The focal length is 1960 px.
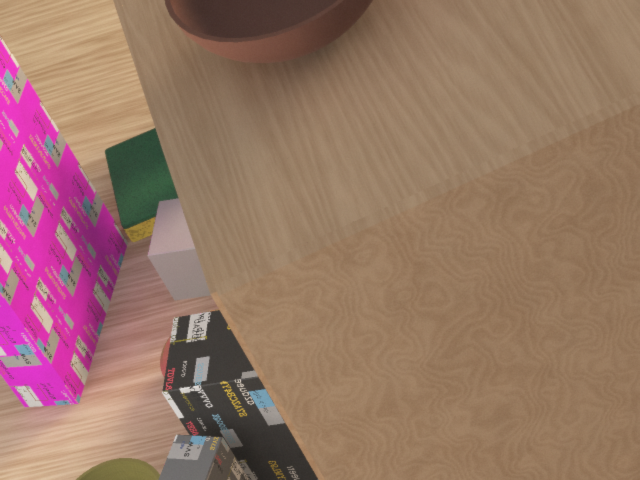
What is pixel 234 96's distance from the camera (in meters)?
1.027

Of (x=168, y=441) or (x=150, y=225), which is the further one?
(x=150, y=225)

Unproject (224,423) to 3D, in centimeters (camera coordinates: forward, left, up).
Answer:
(139.2, 6.8, -13.1)

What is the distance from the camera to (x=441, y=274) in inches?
37.93

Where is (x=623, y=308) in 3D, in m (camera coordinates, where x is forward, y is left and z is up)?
(1.015, -0.158, -0.036)

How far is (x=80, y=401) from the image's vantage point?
65.58 inches

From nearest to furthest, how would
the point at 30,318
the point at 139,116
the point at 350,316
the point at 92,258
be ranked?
the point at 350,316
the point at 30,318
the point at 92,258
the point at 139,116

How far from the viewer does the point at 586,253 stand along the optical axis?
3.218ft

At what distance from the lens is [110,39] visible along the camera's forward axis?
1987 mm

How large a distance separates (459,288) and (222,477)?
0.437 metres

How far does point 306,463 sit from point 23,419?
0.351 metres

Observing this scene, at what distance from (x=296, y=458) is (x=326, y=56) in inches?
18.48

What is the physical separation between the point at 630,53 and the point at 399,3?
14.1 centimetres

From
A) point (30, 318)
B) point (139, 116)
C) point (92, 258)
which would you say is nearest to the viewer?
point (30, 318)

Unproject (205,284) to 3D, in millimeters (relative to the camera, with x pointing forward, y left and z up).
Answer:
(1685, 99, -38)

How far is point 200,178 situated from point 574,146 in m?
0.193

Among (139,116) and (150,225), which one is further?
(139,116)

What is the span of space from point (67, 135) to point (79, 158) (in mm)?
41

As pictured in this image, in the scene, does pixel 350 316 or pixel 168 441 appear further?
pixel 168 441

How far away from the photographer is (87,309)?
1.692 m

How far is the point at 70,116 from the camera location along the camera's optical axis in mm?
1926

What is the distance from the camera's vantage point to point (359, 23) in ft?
3.387

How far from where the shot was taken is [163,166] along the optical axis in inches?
70.51
